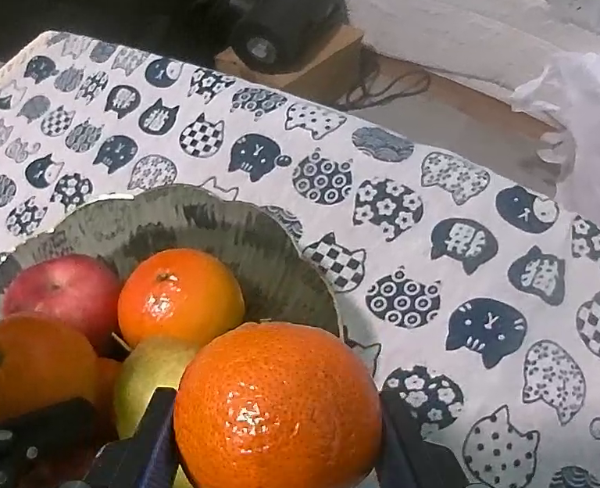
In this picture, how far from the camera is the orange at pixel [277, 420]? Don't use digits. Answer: nine centimetres
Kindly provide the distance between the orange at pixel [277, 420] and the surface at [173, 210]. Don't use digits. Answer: twenty-two centimetres
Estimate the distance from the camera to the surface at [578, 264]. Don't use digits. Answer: twenty-four centimetres
